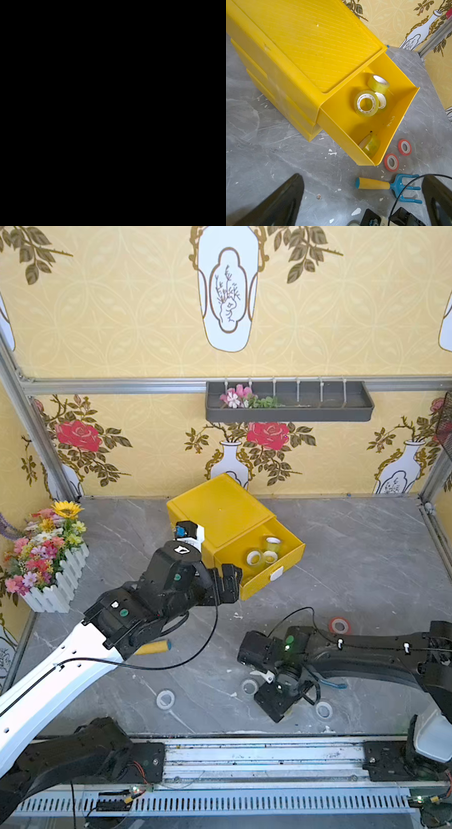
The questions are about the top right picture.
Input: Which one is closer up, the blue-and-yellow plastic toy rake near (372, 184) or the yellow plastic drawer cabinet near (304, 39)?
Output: The yellow plastic drawer cabinet
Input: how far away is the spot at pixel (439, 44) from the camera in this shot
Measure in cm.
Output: About 62.9 centimeters
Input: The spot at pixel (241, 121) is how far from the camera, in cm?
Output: About 34.7 centimeters
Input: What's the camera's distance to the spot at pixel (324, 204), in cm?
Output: About 32.0 centimeters
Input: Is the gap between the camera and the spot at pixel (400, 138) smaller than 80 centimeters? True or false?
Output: True
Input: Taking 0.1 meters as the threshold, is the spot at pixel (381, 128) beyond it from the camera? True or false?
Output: True
